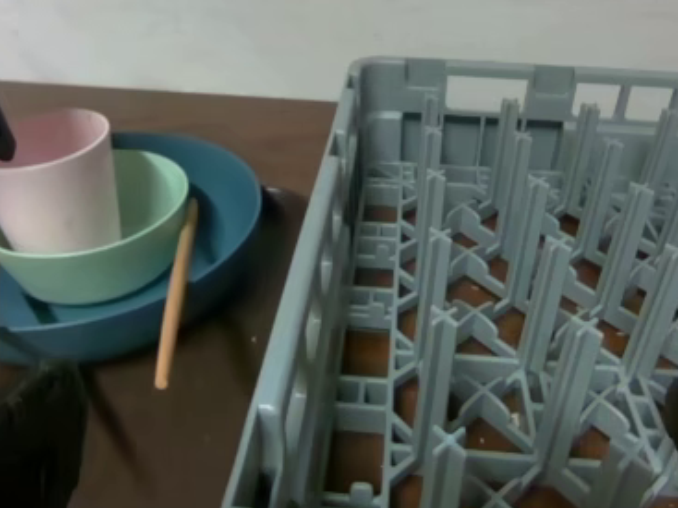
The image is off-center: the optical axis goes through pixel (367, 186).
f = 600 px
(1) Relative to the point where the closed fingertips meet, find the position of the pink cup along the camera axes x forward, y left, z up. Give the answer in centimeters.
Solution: (21.1, 16.2, 2.9)
